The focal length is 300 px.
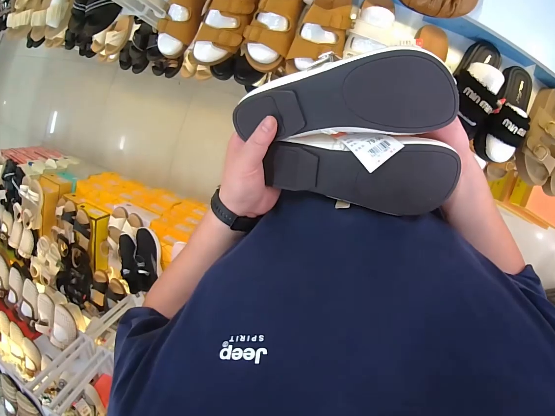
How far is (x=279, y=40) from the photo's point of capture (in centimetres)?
52.5

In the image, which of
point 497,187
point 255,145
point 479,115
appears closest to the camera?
point 255,145

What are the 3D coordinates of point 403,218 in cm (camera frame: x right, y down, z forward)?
(14.1, 1.1, 31.7)

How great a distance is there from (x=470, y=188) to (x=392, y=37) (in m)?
0.374

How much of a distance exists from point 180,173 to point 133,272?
0.868 metres

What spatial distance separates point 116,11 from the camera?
1.930 feet

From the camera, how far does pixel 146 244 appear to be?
1.107 m

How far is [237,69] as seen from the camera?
900 mm

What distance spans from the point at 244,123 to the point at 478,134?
0.505 m

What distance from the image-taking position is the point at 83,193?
147.4 centimetres

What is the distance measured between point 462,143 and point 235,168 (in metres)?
0.251

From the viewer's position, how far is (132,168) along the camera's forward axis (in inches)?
73.59

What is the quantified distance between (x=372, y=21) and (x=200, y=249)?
0.480 metres

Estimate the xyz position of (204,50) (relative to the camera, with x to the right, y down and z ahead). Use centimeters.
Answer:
(-15.9, -32.1, 54.7)

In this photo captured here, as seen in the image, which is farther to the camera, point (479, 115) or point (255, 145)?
point (479, 115)

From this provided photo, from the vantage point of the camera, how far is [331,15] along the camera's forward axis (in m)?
0.470

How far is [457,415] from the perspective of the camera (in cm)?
13.0

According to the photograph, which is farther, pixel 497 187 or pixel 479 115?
pixel 497 187

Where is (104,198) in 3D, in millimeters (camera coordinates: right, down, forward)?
(-956, -60, 1460)

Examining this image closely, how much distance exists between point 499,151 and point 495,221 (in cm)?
29.1

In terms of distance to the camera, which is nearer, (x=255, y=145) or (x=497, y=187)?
(x=255, y=145)

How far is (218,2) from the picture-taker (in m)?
0.495

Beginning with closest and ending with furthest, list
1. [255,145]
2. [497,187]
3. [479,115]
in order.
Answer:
[255,145] < [479,115] < [497,187]
